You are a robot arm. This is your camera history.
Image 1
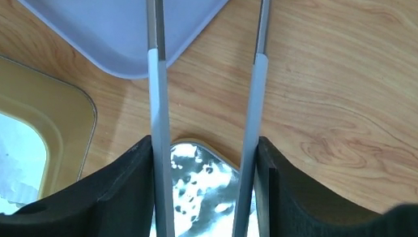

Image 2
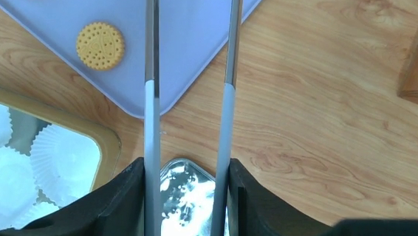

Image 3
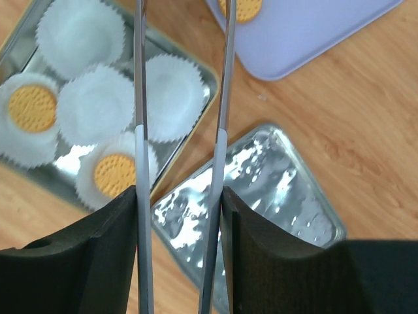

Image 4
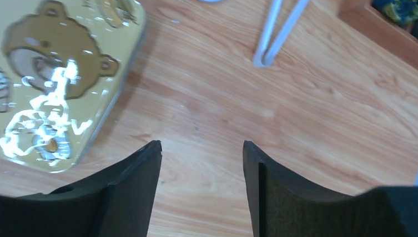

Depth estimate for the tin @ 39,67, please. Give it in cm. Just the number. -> 20.7
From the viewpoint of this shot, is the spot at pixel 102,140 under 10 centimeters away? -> Nope.
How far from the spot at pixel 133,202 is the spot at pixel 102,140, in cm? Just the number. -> 21.2
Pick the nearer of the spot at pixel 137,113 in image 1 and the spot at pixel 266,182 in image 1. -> spot at pixel 266,182 in image 1
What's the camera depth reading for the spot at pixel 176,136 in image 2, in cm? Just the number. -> 33.8
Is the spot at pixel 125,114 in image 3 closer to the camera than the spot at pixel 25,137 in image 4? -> Nope.
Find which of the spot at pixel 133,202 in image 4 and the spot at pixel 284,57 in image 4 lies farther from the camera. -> spot at pixel 284,57 in image 4
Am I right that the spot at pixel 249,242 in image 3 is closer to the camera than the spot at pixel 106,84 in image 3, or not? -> Yep.
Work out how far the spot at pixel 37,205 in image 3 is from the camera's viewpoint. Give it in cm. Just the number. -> 30.1
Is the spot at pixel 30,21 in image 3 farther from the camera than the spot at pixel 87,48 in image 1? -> Yep.
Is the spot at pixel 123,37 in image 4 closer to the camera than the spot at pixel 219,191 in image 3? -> Nope.
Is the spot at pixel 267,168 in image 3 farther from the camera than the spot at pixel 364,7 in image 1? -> Yep.
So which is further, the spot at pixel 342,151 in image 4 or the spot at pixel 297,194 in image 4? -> spot at pixel 342,151 in image 4
